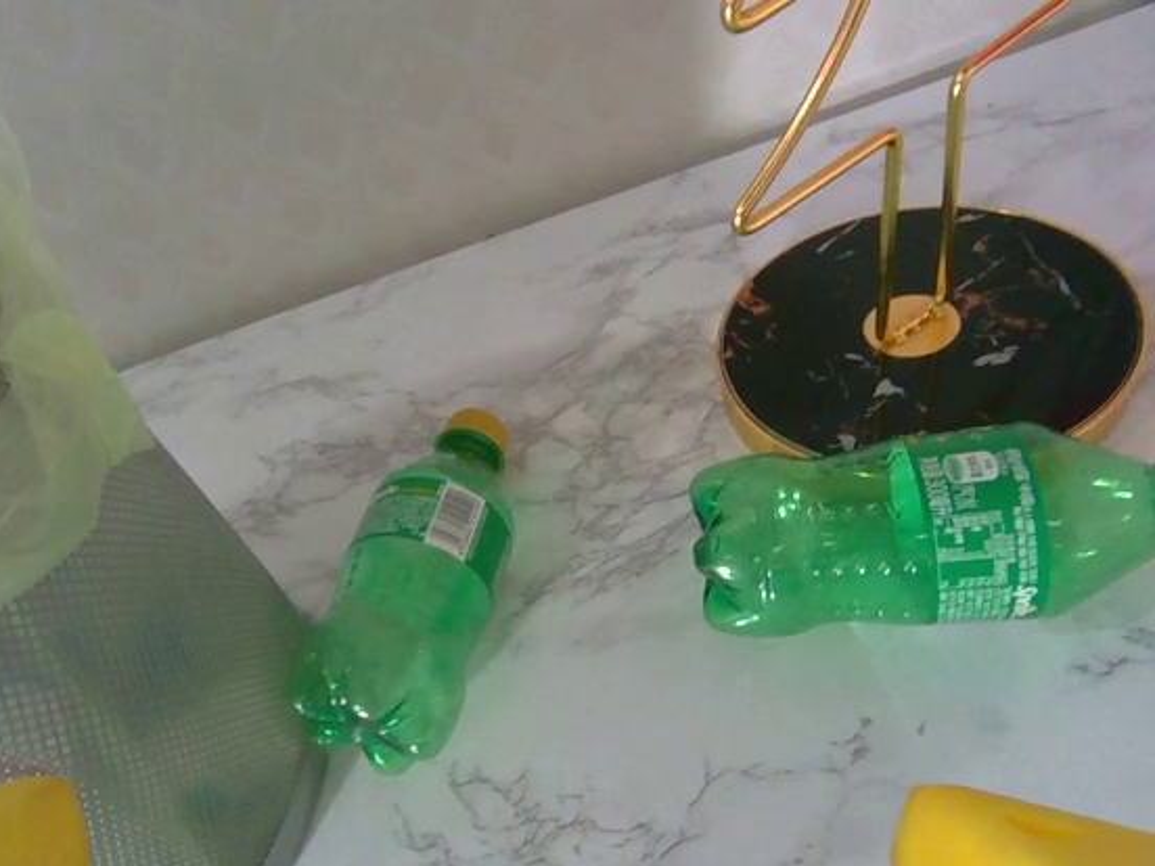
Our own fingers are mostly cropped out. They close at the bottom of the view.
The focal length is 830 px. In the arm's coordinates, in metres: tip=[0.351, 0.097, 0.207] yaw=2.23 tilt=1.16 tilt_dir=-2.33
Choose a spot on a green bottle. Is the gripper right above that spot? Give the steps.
Green bottle: at (1003, 521)
Where the gripper would land: below the image
Offset right in the image ~ 0.108 m
Offset up in the image ~ 0.116 m
Image right, in the arm's axes = (cos(yaw), sin(yaw)) = (cos(2.23), sin(2.23)) = (-0.612, 0.790)
Image up, in the arm's axes = (-sin(yaw), cos(yaw)) = (-0.790, -0.612)
Move = offset right * image right + offset up * image up = 0.108 * (-0.612, 0.790) + 0.116 * (-0.790, -0.612) = (-0.158, 0.014) m
New position = tip + move = (0.351, 0.097) + (-0.158, 0.014) = (0.193, 0.111) m
Distance to move = sqrt((-0.158)**2 + 0.014**2) = 0.159 m
Lined up (within 0.02 m)? 0.159 >= 0.02, so no
